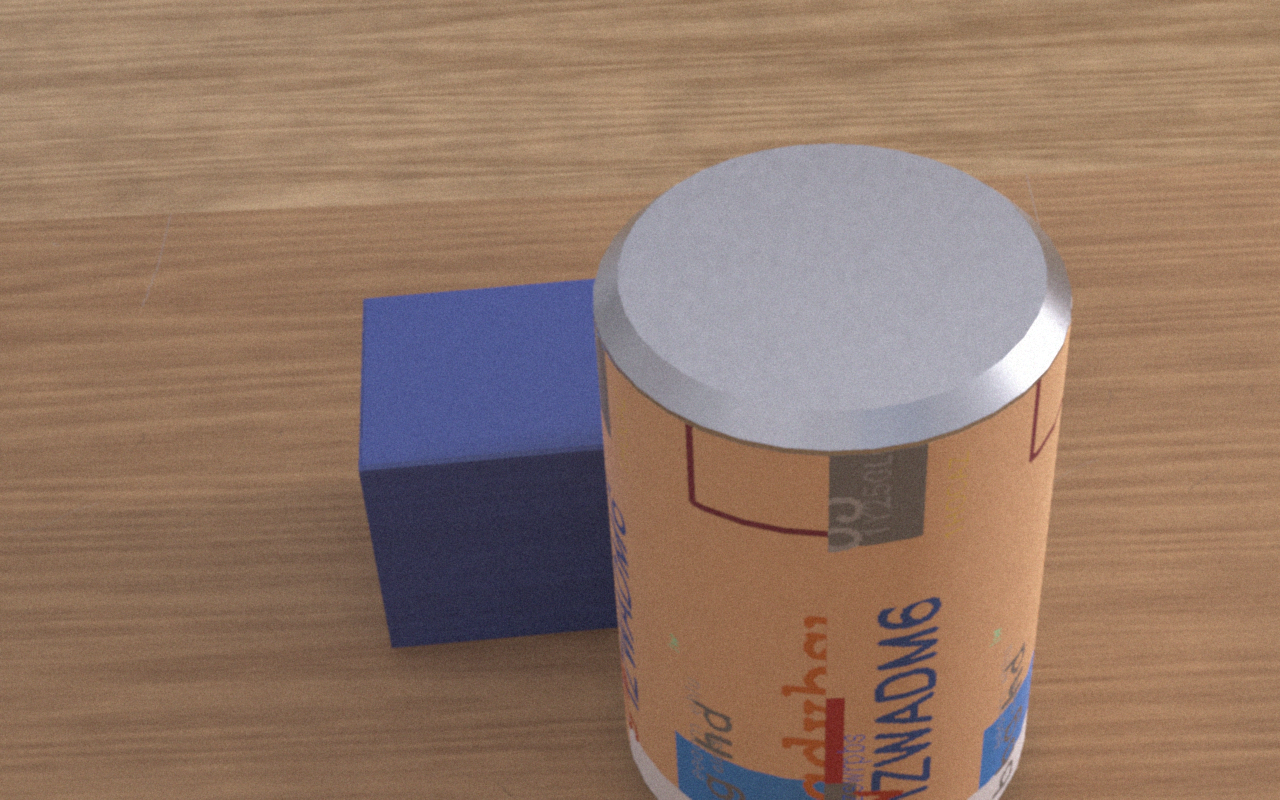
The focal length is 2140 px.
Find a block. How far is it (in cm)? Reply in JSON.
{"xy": [486, 463], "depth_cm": 39.2}
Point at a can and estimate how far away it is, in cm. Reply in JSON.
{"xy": [829, 475], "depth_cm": 30.9}
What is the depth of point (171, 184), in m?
1.716
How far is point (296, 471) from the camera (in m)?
0.463
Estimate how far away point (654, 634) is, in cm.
35.4
